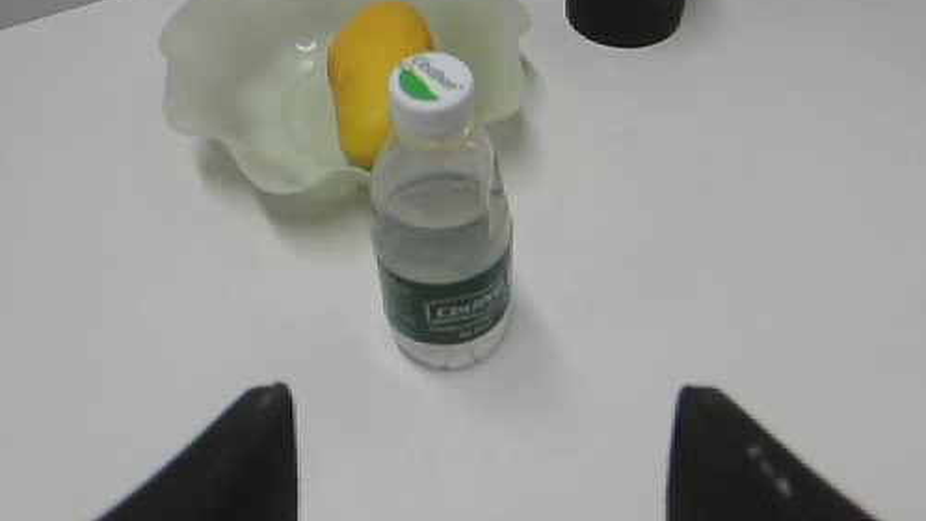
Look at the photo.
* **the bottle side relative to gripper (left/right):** left
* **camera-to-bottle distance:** 355 millimeters
